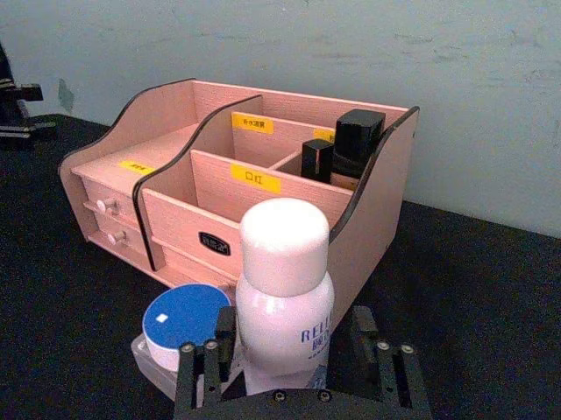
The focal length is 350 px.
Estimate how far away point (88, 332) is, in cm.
26.7
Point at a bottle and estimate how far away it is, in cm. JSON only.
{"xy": [285, 297], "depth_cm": 13.5}
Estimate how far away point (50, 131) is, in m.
0.355
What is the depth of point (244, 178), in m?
0.286
